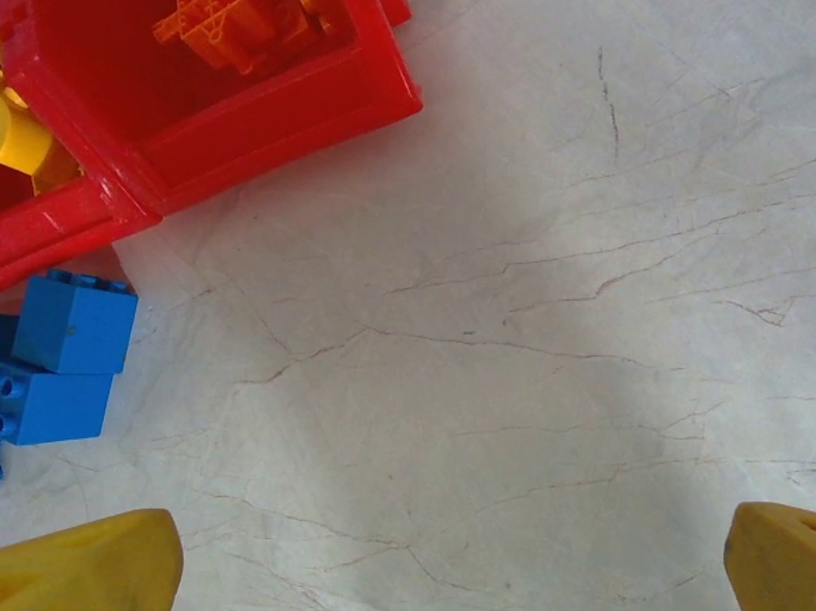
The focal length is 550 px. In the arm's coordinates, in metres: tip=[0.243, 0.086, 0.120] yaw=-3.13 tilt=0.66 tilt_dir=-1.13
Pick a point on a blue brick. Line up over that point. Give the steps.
Blue brick: at (76, 320)
Going straight down, the gripper lands at: (546, 464)
Error right in the image ≈ -0.196 m
Error up in the image ≈ 0.060 m
Image right, in the arm's axes = (cos(yaw), sin(yaw)) = (cos(-3.13), sin(-3.13)) = (-1.000, -0.012)
Image up, in the arm's axes = (-sin(yaw), cos(yaw)) = (0.012, -1.000)
Move = error right × image right + error up × image up = -0.196 × (-1.000, -0.012) + 0.060 × (0.012, -1.000) = (0.197, -0.058) m
New position = tip + move = (0.243, 0.086) + (0.197, -0.058) = (0.440, 0.028) m
Distance to move = √(0.197² + (-0.058)²) = 0.205 m
Lined up before the move (within 0.02 m)? 0.205 ≥ 0.02, so no
